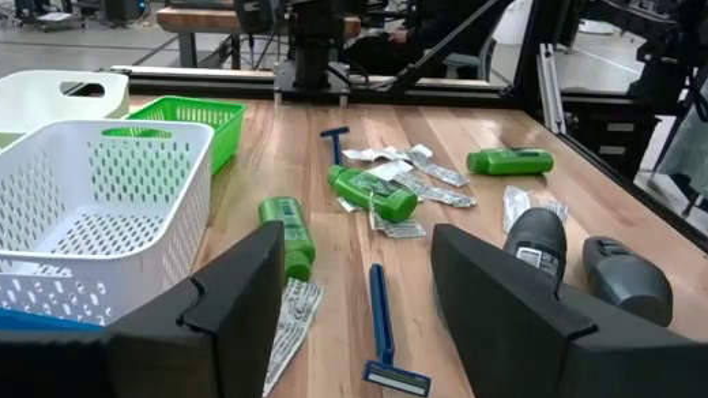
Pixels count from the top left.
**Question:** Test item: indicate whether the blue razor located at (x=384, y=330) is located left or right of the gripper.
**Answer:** right

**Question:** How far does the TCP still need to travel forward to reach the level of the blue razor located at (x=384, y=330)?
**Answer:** about 125 millimeters

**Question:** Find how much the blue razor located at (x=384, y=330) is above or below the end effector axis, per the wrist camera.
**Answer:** down: 128 millimeters

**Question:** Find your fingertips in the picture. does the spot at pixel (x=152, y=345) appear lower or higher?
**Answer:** lower

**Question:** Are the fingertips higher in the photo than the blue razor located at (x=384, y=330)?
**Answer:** yes

